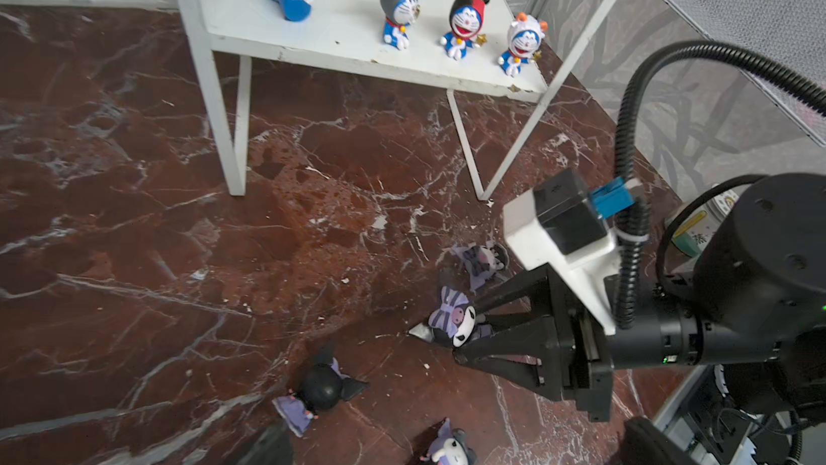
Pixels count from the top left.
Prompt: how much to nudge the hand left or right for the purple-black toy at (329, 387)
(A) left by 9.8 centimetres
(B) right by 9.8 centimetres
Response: (A)

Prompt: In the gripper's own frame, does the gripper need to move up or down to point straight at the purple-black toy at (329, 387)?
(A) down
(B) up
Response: (A)

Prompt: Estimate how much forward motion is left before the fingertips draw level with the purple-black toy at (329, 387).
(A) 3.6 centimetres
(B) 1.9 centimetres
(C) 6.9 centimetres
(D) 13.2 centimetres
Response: (D)

